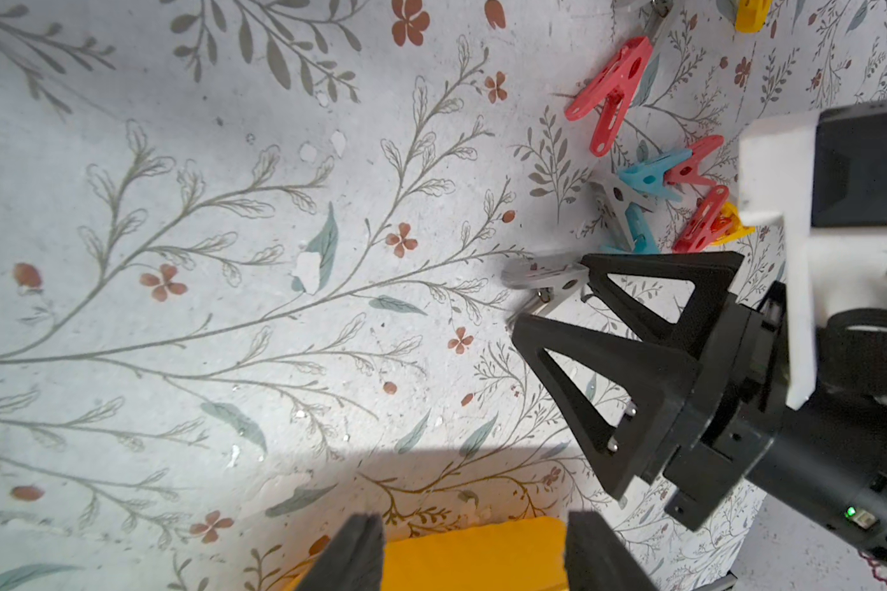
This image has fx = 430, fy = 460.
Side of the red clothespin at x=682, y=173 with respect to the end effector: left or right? Right
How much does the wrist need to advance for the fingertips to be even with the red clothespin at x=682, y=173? ~207 mm
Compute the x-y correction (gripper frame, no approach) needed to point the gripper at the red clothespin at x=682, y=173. Right by 124 mm, then up by 31 mm
